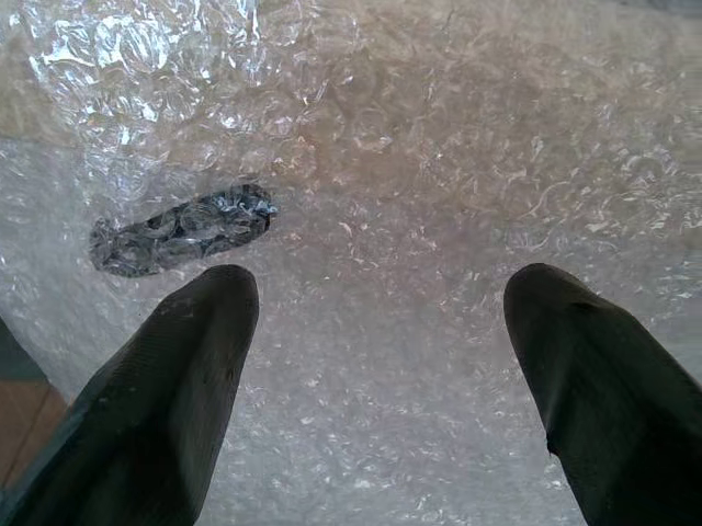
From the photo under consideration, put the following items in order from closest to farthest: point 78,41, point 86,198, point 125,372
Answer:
point 125,372 < point 78,41 < point 86,198

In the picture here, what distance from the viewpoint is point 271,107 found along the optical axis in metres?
0.11

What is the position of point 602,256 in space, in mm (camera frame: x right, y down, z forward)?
(70, -1, 125)

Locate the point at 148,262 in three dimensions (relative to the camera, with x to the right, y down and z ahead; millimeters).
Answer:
(-63, 0, 135)

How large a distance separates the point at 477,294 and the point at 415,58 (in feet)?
0.23

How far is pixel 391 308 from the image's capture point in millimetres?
141

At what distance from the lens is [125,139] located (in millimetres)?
116

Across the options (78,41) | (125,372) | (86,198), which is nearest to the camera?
(125,372)

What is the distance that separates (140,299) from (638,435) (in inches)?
5.52

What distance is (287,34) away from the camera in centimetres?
10.0

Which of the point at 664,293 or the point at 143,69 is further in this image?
the point at 664,293

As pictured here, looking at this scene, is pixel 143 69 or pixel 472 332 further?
pixel 472 332

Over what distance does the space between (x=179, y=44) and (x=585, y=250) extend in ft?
0.39

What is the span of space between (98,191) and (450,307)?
109 mm

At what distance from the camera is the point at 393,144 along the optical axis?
111mm

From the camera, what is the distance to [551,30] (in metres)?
0.10

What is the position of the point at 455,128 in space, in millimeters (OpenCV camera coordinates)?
(25, -32, 108)

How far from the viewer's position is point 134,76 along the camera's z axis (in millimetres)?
107

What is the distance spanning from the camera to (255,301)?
0.10 m

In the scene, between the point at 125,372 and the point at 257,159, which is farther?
the point at 257,159

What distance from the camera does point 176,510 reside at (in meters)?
0.06

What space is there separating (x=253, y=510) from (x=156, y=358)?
18.7cm

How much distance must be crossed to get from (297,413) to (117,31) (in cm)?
13.8
